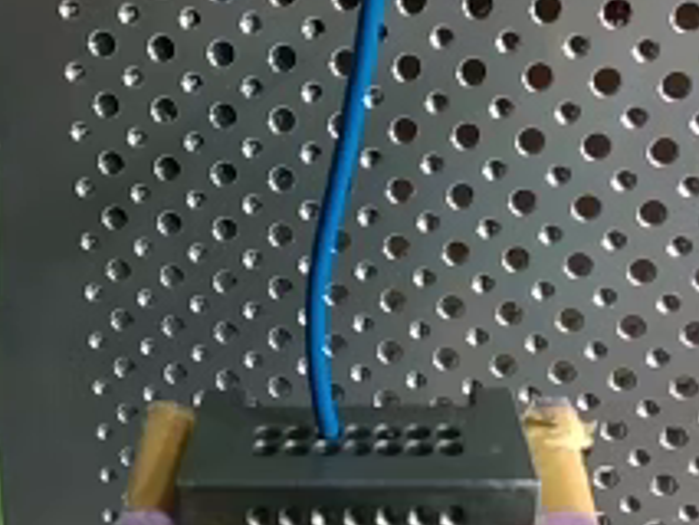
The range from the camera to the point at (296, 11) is 0.297 metres.
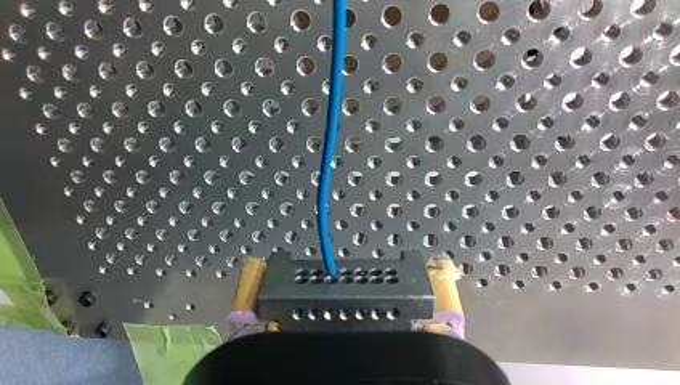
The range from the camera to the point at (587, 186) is 0.241 metres.
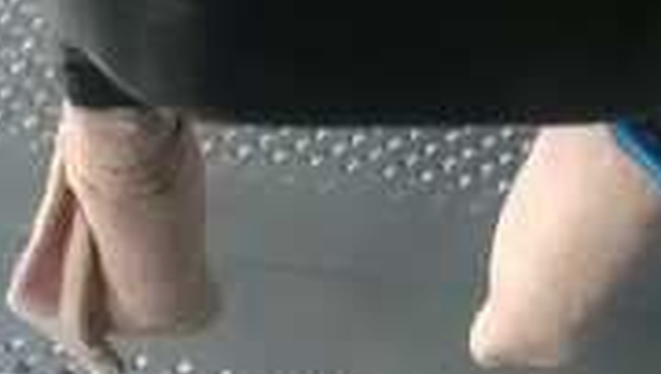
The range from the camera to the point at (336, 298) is 0.542 metres.
